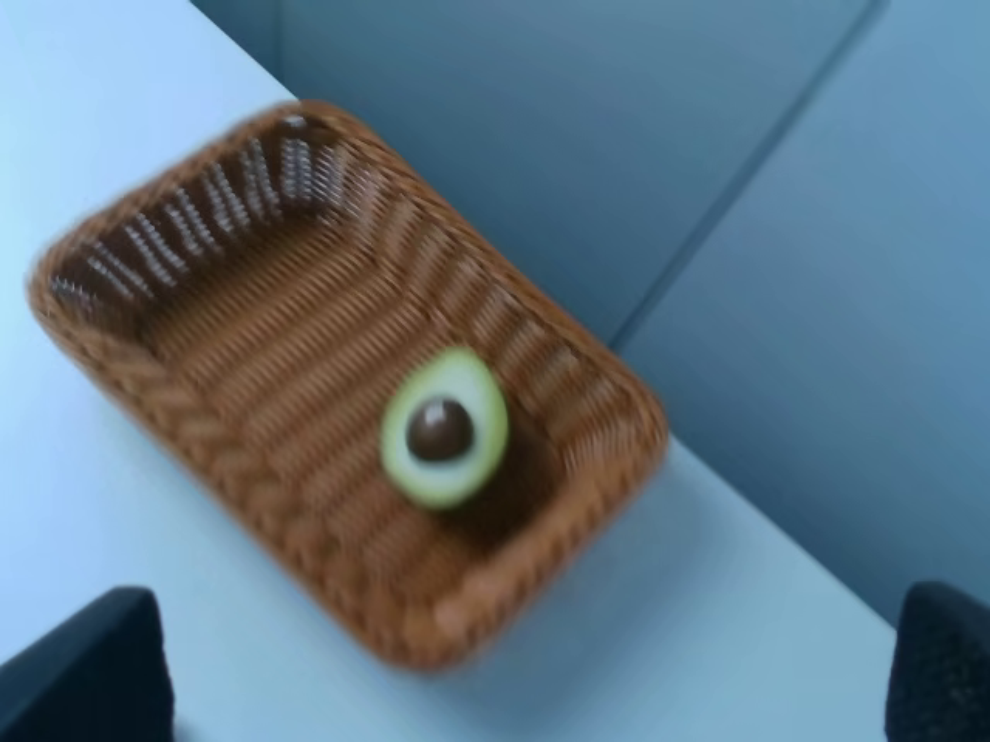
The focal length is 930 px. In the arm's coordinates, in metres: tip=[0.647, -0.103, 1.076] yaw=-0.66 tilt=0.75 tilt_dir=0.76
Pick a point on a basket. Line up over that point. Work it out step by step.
Basket: at (172, 402)
Where the gripper would land: (400, 689)
Error right in the picture ~ -0.114 m
Error up in the picture ~ 0.131 m
Picture right, in the arm's axes = (cos(yaw), sin(yaw)) = (cos(-0.66), sin(-0.66)) = (0.790, -0.613)
Picture up, in the arm's axes = (-sin(yaw), cos(yaw)) = (0.613, 0.790)
Move = error right * picture right + error up * picture up = -0.114 * (0.790, -0.613) + 0.131 * (0.613, 0.790) = (-0.010, 0.173) m
Target = tip + move = (0.647, -0.103) + (-0.010, 0.173) = (0.637, 0.070) m
Distance to move = sqrt((-0.010)**2 + 0.173**2) = 0.173 m
Lined up before moving (within 0.02 m)? 0.173 >= 0.02, so no
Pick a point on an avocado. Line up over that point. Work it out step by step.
Avocado: at (444, 428)
Where the gripper would land: (400, 689)
Error right in the picture ~ 0.017 m
Error up in the picture ~ 0.120 m
Picture right, in the arm's axes = (cos(yaw), sin(yaw)) = (cos(-0.66), sin(-0.66)) = (0.790, -0.613)
Picture up, in the arm's axes = (-sin(yaw), cos(yaw)) = (0.613, 0.790)
Move = error right * picture right + error up * picture up = 0.017 * (0.790, -0.613) + 0.120 * (0.613, 0.790) = (0.087, 0.084) m
Target = tip + move = (0.647, -0.103) + (0.087, 0.084) = (0.734, -0.019) m
Distance to move = sqrt(0.087**2 + 0.084**2) = 0.121 m
Lined up before moving (within 0.02 m)? 0.121 >= 0.02, so no
